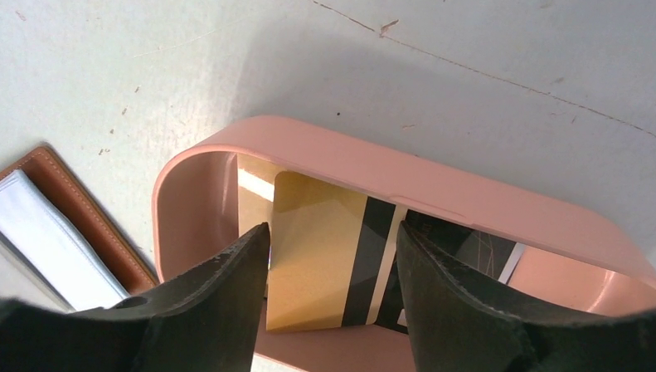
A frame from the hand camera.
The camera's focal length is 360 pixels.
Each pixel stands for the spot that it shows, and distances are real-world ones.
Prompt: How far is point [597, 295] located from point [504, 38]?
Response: 11.4 centimeters.

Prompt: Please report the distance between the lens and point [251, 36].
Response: 14.0 centimeters.

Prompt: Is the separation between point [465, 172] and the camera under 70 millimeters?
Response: No.

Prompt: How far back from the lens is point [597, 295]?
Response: 14.7 centimeters.

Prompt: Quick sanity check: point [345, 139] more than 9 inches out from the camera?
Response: No.

